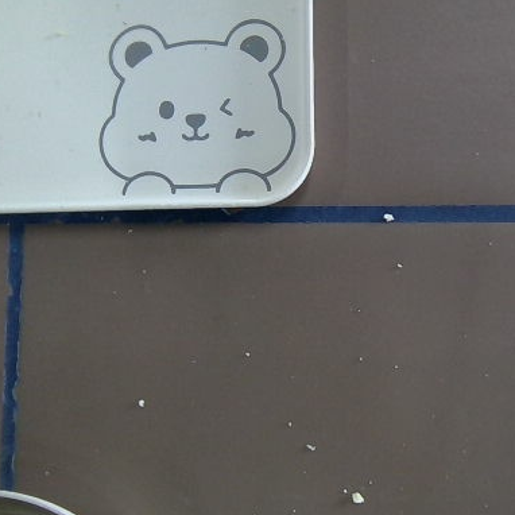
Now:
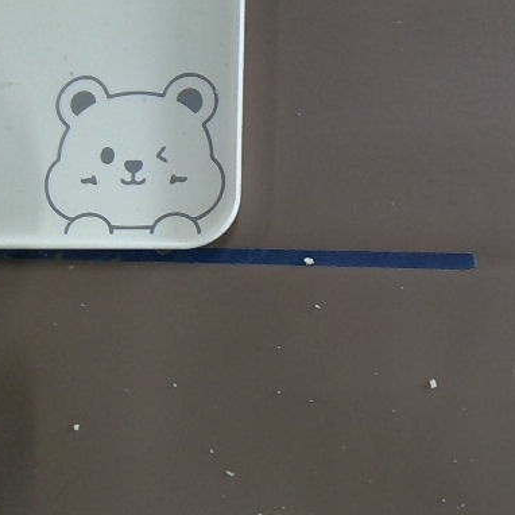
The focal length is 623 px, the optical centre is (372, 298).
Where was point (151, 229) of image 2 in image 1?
[217, 188]
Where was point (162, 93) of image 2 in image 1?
[224, 42]
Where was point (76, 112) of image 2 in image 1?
[131, 64]
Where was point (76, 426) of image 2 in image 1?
[141, 402]
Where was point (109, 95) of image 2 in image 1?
[167, 45]
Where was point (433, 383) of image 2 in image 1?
out of view
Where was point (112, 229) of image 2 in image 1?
[174, 189]
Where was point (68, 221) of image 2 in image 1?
[125, 181]
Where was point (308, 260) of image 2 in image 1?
[387, 217]
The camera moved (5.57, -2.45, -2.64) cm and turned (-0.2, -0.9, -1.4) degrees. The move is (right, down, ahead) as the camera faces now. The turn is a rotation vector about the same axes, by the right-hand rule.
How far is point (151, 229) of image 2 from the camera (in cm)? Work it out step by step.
Same point in image 1: (217, 188)
Lens distortion: small
Without the rotation = (217, 188) rotated by (0.2, 0.9, 1.4) degrees = (230, 183)
Disparity in x = 230 - 151 = 79 px
Pixels from centre = 230 - 372 = -142 px
Depth = (focal length * move right - pixels from centre * move ahead) / disparity = (623 * 5.57 - (-142) * (-2.64)) / 79 = (3470.11 - 374.88) / 79 = 3095.23 / 79 = 39.2 cm
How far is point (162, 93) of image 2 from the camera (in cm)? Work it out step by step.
Same point in image 1: (224, 42)
Lens distortion: small
Without the rotation = (224, 42) rotated by (0.2, 0.9, 1.4) degrees = (240, 37)
Disparity in x = 240 - 162 = 78 px
Pixels from centre = 240 - 372 = -132 px
Depth = (focal length * move right - pixels from centre * move ahead) / disparity = (623 * 5.57 - (-132) * (-2.64)) / 78 = (3470.11 - 348.48) / 78 = 3121.63 / 78 = 40.0 cm
